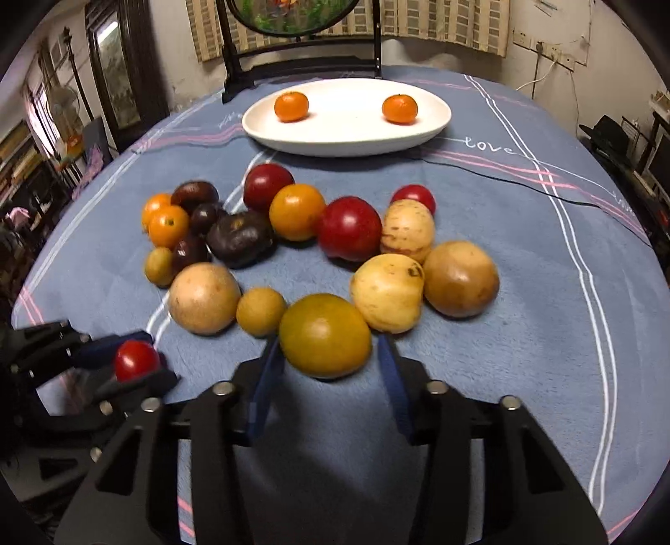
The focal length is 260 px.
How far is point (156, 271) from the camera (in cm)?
14.9
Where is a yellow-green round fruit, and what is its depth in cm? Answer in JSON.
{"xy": [324, 336], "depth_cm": 10.0}
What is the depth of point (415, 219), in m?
0.130
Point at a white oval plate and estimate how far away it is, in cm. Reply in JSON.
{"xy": [345, 123], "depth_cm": 27.9}
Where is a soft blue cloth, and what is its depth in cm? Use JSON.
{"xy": [331, 472], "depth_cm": 8.9}
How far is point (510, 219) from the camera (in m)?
0.170
